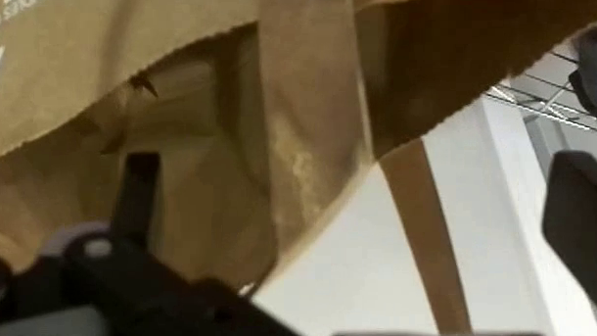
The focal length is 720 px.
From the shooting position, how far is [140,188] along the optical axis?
0.138 meters

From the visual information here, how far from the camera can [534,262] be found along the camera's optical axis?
0.853 m

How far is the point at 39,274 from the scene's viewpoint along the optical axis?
0.377 ft

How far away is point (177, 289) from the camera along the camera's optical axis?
9.9cm

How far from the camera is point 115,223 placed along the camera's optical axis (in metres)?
0.126

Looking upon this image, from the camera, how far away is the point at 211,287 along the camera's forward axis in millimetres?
99

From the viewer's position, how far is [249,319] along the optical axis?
0.305 feet

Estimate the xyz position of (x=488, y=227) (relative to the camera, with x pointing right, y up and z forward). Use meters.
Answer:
(0.220, -0.068, 0.875)

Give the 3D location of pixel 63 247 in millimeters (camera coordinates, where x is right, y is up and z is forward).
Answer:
(-39, -13, 116)

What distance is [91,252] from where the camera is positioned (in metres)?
0.113

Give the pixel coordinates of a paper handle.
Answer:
(309, 104)
